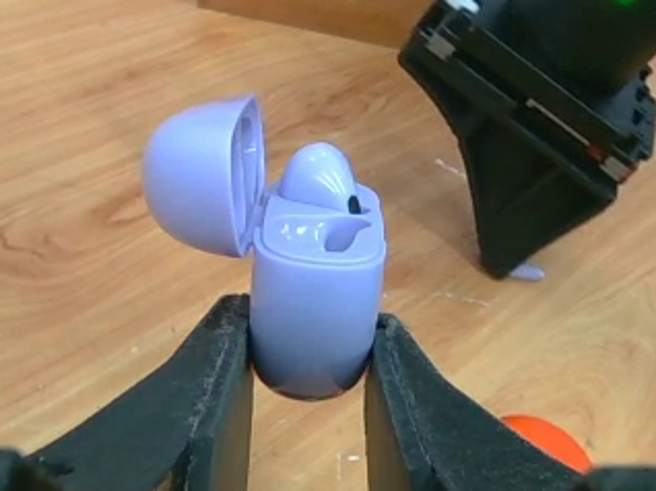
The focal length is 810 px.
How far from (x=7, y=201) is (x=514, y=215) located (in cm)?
21.7

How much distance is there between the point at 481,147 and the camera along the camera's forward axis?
32.4 cm

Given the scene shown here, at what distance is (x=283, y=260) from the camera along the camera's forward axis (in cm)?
11.5

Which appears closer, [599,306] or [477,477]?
[477,477]

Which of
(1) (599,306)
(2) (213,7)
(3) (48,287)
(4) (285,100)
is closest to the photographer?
(3) (48,287)

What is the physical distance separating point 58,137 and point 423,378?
1.030ft

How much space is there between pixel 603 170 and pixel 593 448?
0.110 m

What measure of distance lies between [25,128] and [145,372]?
0.149 m

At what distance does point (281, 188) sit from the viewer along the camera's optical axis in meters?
0.136

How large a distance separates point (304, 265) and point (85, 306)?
222 millimetres

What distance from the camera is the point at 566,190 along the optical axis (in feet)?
1.056

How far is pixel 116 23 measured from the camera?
1.493 feet

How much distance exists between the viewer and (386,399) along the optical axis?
10.0cm

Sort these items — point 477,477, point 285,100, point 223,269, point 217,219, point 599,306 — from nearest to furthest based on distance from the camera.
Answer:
point 477,477 < point 217,219 < point 223,269 < point 599,306 < point 285,100

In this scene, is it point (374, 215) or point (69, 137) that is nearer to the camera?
point (374, 215)

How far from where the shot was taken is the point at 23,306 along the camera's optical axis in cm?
30.9

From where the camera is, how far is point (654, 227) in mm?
431

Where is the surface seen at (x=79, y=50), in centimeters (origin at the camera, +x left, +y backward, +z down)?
(13.4, -43.0, -10.5)

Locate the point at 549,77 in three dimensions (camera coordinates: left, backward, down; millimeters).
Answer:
(-79, -288, -60)

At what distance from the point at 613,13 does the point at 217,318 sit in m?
0.203

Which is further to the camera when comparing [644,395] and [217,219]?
[644,395]

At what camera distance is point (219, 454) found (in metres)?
0.099

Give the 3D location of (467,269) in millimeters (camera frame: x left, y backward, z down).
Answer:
(-65, -377, 11)
